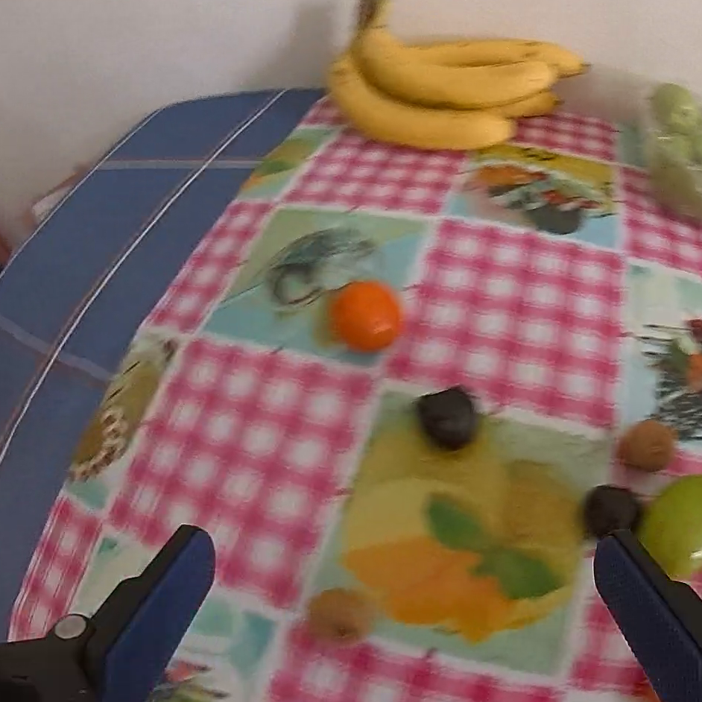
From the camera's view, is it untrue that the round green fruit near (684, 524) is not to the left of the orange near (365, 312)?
no
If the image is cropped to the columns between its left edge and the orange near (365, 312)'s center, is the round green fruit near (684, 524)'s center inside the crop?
no
